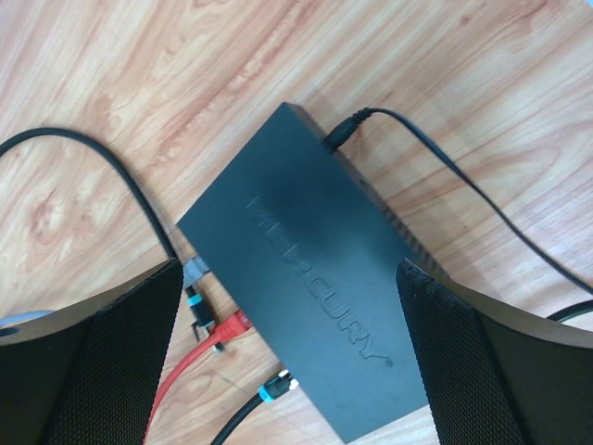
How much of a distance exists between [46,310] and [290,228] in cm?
26.1

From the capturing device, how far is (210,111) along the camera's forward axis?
0.727 ft

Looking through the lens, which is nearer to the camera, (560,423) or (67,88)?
(560,423)

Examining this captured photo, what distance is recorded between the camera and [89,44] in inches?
9.91

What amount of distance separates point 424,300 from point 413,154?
0.084 metres

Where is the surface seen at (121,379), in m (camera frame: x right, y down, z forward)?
(-0.047, 0.044, 0.098)

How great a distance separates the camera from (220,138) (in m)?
0.222

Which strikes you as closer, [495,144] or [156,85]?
[495,144]

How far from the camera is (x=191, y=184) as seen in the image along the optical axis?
0.779 ft

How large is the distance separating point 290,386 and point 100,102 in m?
0.234

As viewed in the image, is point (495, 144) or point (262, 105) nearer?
point (495, 144)

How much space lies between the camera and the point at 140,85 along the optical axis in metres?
0.240

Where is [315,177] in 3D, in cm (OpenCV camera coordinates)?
(1.1, -2.1, 17.5)

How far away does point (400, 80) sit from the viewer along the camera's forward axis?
17.5 centimetres

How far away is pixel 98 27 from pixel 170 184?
0.397 feet

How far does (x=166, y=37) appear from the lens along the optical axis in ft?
0.738

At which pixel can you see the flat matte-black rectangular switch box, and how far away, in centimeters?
[315,278], 18.5 centimeters

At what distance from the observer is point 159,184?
24.9 centimetres
